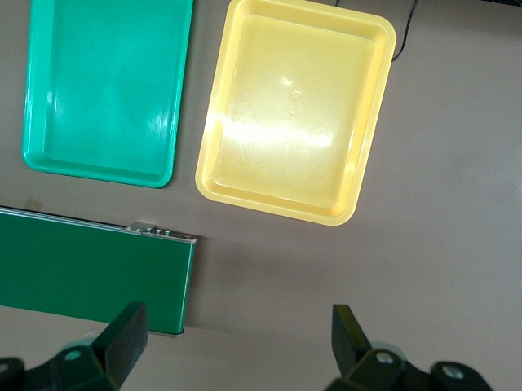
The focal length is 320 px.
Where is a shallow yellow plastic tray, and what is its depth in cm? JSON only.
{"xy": [303, 65], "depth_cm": 51.6}
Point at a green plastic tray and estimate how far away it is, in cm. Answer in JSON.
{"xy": [106, 61], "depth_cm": 52.2}
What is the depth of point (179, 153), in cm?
53.5
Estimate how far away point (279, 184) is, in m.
0.54
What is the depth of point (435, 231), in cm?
54.0
